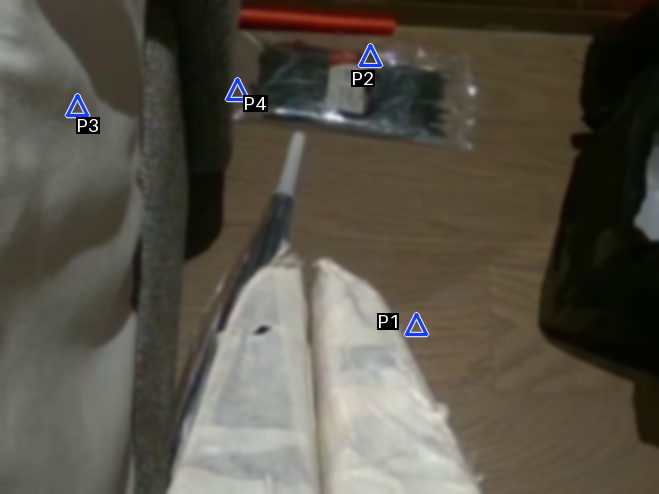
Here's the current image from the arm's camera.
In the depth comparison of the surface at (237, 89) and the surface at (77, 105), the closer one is the surface at (77, 105).
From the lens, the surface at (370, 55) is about 878 mm away.
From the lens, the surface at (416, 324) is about 767 mm away.
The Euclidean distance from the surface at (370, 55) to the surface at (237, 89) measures 132 mm.
